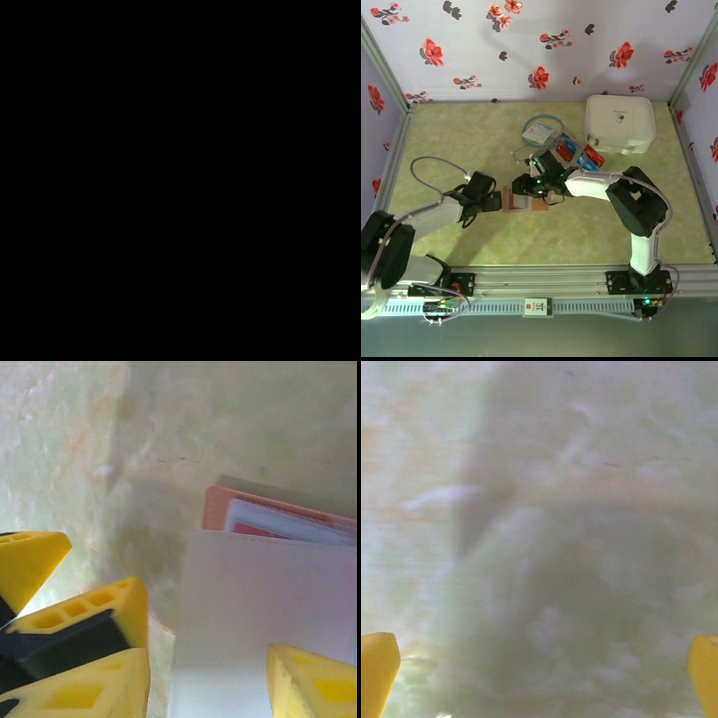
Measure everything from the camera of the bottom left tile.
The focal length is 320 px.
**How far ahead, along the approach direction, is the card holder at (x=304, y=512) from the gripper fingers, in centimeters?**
It's 4.5 cm.

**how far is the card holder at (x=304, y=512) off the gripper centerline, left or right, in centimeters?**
My estimate is 3.8 cm to the right.

